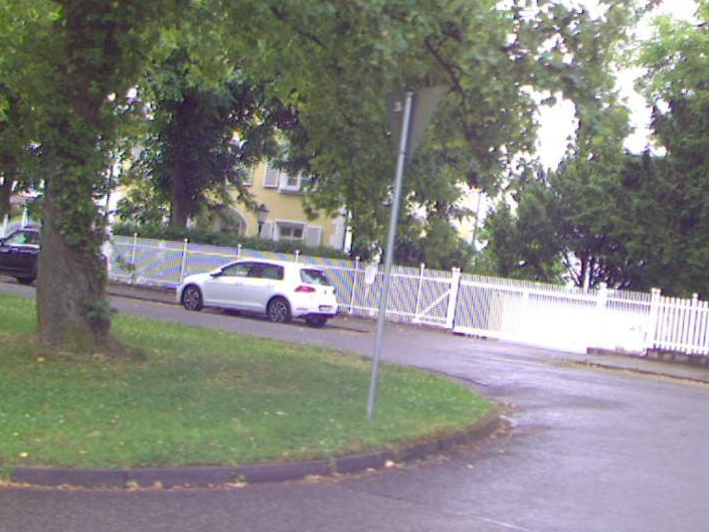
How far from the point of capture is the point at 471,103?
33.9 ft

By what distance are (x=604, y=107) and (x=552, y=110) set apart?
23.5 inches

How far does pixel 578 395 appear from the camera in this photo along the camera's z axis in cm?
1357

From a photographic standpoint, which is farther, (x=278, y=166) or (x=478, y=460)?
(x=278, y=166)

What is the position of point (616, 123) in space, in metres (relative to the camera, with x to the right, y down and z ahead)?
(2.49, -1.30, 9.35)

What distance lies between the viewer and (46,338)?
11097mm

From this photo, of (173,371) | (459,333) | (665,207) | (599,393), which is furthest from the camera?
(665,207)

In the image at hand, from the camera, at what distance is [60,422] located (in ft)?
26.5

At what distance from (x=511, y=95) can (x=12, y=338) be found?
6.19m

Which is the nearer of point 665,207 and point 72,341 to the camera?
point 72,341

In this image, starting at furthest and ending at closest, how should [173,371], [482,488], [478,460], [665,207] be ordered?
1. [665,207]
2. [173,371]
3. [478,460]
4. [482,488]

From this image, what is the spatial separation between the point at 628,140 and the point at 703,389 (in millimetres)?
9434

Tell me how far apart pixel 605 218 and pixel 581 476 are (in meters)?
23.3

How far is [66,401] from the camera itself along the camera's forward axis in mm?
9097

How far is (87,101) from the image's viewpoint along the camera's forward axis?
11137 mm

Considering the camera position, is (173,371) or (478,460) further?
(173,371)

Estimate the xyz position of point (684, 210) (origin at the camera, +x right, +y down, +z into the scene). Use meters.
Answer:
(9.89, -1.59, 29.35)

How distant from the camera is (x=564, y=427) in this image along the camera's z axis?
1109 cm

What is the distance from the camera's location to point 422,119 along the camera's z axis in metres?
9.08

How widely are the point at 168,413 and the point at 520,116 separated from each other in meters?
4.79

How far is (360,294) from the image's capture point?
28123 millimetres

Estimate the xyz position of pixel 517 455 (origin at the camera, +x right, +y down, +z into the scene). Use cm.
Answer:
(152, 169, 909)

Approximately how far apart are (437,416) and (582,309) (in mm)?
22214
